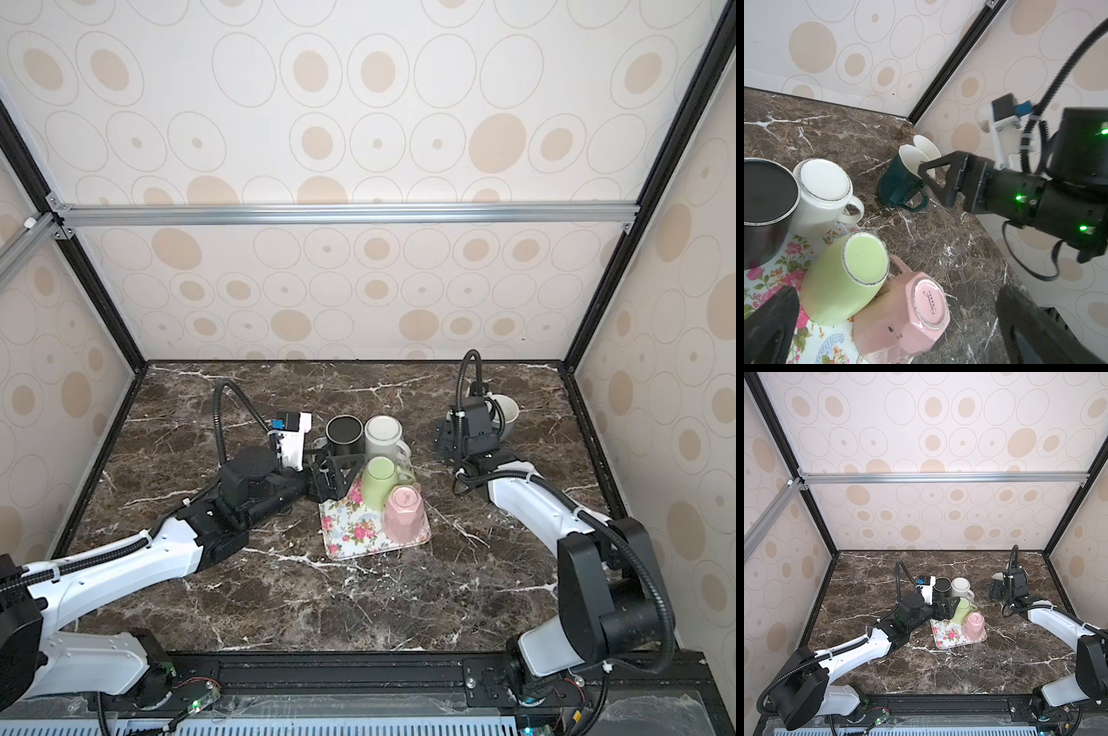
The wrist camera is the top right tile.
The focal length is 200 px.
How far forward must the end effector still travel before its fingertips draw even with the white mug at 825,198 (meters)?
about 0.159 meters
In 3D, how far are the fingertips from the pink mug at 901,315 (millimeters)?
about 136 millimeters
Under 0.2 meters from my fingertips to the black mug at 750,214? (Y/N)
Y
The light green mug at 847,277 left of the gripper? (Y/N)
Y
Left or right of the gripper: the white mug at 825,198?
left
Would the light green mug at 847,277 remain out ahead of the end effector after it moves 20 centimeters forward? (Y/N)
N
